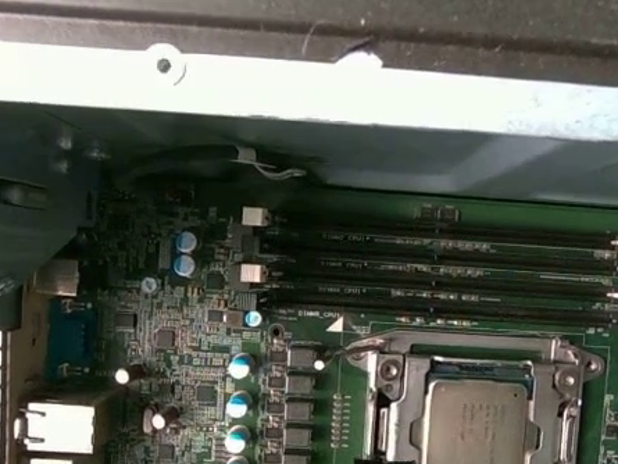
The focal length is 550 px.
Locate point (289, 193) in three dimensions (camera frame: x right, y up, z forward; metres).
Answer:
(-0.007, 0.014, 0.215)

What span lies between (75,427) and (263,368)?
6.8 centimetres

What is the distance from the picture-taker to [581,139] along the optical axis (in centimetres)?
6.5

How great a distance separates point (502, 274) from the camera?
8.21 inches

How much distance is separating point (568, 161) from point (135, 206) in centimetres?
15.6

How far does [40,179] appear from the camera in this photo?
0.148 metres

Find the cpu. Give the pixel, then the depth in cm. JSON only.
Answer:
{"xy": [474, 434], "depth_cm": 20.1}

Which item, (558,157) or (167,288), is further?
(167,288)

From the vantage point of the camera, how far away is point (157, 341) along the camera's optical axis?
0.216m

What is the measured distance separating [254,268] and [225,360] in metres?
0.043

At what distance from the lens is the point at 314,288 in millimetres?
213

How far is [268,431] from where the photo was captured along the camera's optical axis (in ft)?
0.696

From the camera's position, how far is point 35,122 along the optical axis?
0.137 metres

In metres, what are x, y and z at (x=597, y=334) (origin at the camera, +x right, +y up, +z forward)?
(0.115, -0.040, 0.208)

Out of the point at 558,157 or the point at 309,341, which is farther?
the point at 309,341

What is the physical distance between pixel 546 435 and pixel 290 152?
0.144 m

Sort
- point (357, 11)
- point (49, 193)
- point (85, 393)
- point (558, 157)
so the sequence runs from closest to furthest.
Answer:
point (357, 11)
point (558, 157)
point (49, 193)
point (85, 393)

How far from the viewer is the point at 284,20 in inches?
2.58
